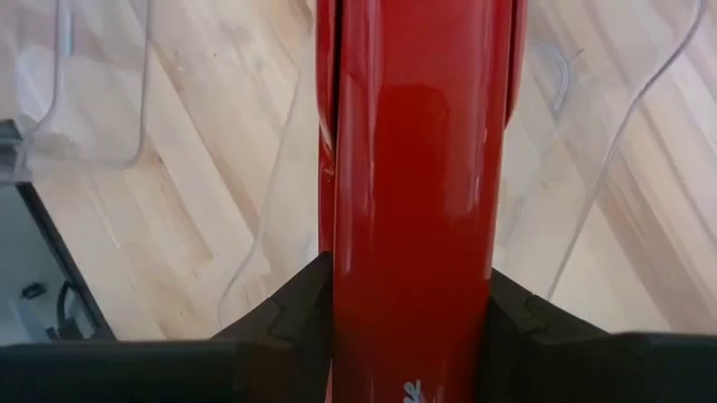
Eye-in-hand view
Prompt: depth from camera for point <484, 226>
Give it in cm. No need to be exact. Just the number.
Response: 7

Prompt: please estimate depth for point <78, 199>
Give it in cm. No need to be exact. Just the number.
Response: 36

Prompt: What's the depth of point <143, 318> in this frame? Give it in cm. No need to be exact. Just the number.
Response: 36

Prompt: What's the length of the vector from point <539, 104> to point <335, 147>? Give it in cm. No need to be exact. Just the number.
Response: 23

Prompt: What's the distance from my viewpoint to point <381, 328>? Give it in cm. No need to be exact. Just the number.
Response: 7

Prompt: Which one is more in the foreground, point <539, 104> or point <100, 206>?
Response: point <539, 104>

